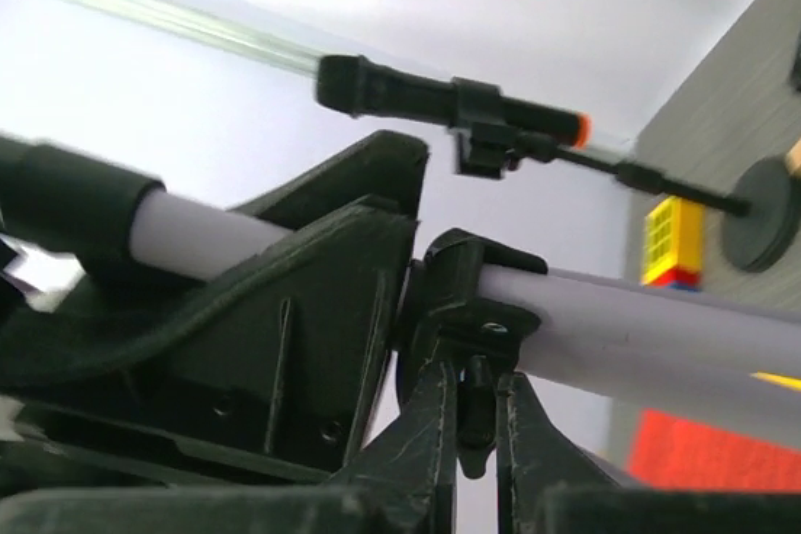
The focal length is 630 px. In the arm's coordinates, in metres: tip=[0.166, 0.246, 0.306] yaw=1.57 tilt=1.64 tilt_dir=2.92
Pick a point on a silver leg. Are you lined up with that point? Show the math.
Silver leg: at (746, 366)
Spot straight below the gripper: (480, 387)
Error right in the image ≈ 0.022 m
Error up in the image ≈ 0.006 m
Image right, in the arm's axes = (cos(yaw), sin(yaw)) = (cos(1.57), sin(1.57)) = (0.001, 1.000)
Image up, in the arm's axes = (-sin(yaw), cos(yaw)) = (-1.000, 0.001)
Move = error right * image right + error up * image up = 0.022 * (0.001, 1.000) + 0.006 * (-1.000, 0.001) = (-0.006, 0.022) m
Target = tip + move = (0.166, 0.246) + (-0.006, 0.022) = (0.160, 0.268) m
Distance to move = sqrt((-0.006)^2 + 0.022^2) = 0.023 m
Lined up (within 0.02 m)? 0.023 >= 0.02, so no
